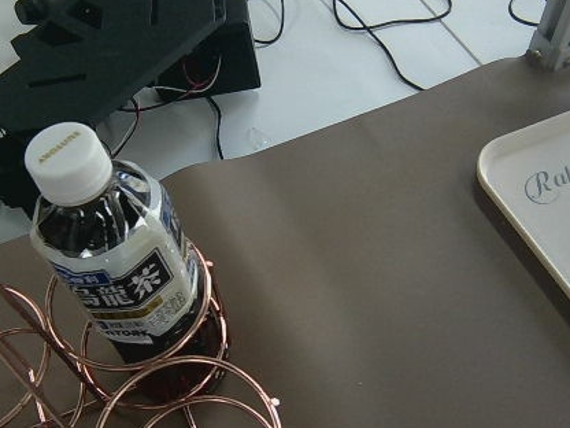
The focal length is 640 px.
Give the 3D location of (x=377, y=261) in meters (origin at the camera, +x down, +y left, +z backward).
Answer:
(0.034, -0.067, -0.464)

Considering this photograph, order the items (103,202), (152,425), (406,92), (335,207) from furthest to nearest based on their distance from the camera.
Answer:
(406,92), (335,207), (152,425), (103,202)

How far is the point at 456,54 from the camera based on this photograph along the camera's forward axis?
0.74 metres

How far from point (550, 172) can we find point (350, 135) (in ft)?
0.51

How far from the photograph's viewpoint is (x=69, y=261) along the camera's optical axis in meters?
0.26

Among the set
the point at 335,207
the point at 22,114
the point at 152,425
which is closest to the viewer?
the point at 152,425

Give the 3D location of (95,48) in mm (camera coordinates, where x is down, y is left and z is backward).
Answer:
(-151, 174, -586)

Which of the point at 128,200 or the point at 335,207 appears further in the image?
the point at 335,207

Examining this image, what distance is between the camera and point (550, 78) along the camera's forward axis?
56.1 centimetres

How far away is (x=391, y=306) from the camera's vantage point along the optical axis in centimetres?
44.3

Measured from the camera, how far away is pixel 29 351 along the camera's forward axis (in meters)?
0.43

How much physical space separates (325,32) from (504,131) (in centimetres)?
31.4

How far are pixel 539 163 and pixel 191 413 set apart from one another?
324 mm

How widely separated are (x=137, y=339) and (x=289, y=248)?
0.18m

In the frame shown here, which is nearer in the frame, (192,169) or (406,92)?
(192,169)

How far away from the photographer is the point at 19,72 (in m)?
0.58

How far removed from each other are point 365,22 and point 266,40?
0.393 feet

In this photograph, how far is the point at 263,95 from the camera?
71.5 cm

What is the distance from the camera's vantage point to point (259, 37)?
2.540 ft

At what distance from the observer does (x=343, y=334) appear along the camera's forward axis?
1.414 feet

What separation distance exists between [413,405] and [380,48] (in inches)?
18.53

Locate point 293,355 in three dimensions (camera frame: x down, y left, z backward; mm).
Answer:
(95, -6, -422)

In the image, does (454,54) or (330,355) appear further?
(454,54)
